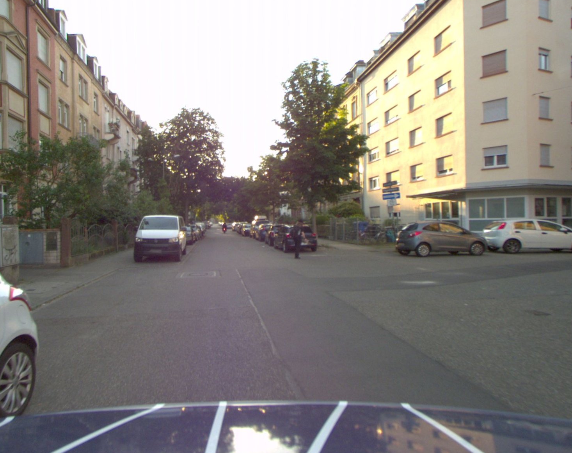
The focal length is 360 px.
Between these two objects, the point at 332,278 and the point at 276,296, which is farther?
the point at 332,278

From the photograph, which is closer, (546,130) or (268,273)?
(268,273)

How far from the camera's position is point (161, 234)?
543 inches

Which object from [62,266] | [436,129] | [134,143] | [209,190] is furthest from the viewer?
[134,143]

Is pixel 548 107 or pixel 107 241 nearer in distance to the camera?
pixel 107 241

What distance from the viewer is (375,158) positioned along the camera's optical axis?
129 ft

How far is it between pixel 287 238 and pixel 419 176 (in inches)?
705

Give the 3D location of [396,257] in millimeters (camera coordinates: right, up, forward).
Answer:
(4648, -1375, 16896)

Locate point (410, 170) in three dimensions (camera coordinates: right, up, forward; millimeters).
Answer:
(9490, 4491, 30684)

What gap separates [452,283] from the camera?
33.0ft

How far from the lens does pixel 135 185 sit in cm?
4838

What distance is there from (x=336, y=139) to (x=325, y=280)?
38.6 ft

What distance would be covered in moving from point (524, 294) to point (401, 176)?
947 inches

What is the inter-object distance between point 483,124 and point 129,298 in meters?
23.6

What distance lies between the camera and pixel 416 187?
2990cm

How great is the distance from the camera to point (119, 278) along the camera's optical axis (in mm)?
10404

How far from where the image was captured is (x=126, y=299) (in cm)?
735

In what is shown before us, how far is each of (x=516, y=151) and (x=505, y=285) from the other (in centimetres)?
1623

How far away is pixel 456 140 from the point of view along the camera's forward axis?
25.3m

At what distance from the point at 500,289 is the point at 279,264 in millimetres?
6748

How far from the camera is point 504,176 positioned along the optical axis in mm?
23423

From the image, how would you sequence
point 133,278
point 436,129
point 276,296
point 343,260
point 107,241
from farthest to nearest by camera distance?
point 436,129, point 107,241, point 343,260, point 133,278, point 276,296

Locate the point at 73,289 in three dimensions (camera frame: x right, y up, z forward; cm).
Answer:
(-548, -162, 833)
